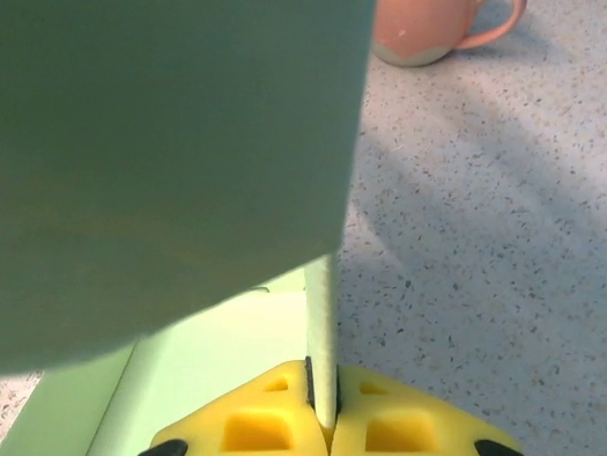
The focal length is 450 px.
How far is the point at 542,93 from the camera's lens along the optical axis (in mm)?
348

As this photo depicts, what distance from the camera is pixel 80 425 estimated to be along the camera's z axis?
0.194 metres

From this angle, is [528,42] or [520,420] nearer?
[520,420]

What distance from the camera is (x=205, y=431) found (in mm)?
66

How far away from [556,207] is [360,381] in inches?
9.75

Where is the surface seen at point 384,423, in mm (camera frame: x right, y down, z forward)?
(13, 30, 70)

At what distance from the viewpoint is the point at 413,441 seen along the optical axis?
7.1 centimetres

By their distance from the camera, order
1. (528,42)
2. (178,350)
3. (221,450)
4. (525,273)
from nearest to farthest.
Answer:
1. (221,450)
2. (178,350)
3. (525,273)
4. (528,42)

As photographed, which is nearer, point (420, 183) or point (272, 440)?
point (272, 440)

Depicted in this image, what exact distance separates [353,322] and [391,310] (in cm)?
2.2

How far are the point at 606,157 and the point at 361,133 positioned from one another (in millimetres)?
171

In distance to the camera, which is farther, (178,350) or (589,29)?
(589,29)

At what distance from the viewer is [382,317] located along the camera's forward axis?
245 mm

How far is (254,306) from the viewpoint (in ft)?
0.794

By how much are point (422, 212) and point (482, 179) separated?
5.0 cm

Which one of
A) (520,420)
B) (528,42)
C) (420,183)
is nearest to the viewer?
(520,420)

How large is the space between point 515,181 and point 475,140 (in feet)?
0.151

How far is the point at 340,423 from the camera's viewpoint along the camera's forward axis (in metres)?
0.067

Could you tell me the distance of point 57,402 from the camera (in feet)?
0.588

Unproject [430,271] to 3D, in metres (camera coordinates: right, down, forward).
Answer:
(0.074, 0.025, 0.259)

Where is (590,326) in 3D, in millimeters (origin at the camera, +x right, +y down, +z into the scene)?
(148, 51, 226)

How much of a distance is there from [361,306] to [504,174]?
13.9 cm

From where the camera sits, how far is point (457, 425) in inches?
2.56
